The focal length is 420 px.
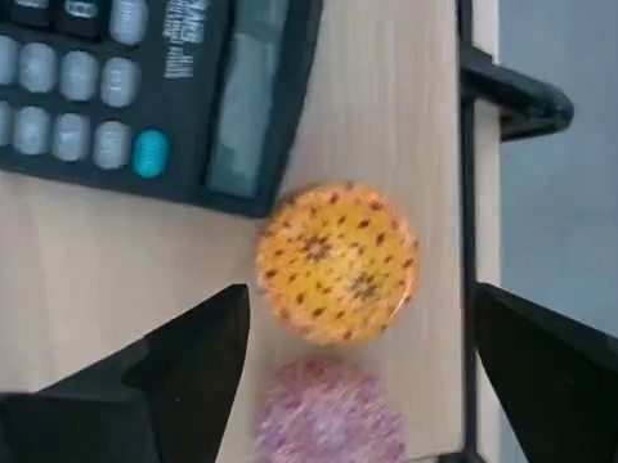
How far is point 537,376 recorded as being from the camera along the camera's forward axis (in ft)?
0.25

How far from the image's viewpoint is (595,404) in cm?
6.3

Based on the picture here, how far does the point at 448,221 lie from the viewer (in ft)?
0.63

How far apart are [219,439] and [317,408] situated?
7.8 cm

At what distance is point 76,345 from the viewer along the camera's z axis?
0.582ft

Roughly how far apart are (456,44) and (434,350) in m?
0.14

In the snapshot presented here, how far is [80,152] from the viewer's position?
133mm

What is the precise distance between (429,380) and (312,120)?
134 mm

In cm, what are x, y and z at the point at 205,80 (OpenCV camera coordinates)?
(-3.2, -4.7, 13.1)

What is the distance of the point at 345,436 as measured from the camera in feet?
0.52

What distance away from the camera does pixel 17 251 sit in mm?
206

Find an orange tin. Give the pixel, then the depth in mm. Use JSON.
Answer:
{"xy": [336, 263], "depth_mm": 151}

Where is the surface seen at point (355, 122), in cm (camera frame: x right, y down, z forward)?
(2.1, -4.8, 18.4)

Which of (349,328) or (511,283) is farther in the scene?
(511,283)

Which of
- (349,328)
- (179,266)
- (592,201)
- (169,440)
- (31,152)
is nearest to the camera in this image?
(169,440)

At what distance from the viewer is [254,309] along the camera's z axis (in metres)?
0.18

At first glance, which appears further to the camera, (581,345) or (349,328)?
(349,328)

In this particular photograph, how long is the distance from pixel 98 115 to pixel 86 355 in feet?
0.34
